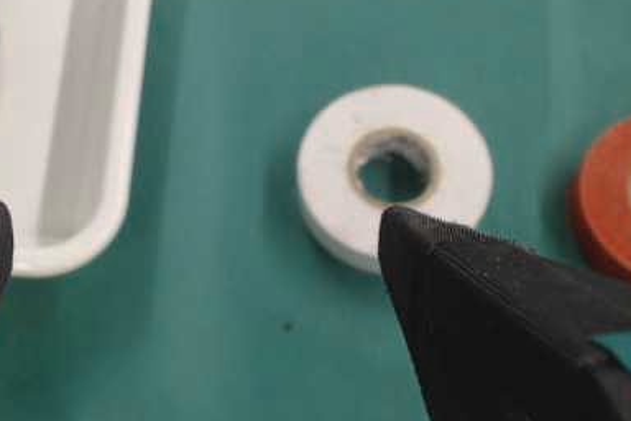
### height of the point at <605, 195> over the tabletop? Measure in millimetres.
18 millimeters

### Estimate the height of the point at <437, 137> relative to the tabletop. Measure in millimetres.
18 millimeters

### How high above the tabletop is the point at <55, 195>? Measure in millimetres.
0 millimeters

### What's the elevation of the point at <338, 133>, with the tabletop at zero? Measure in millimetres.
18 millimeters

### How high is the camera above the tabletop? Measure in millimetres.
408 millimeters

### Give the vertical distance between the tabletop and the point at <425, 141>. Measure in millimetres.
18 millimeters

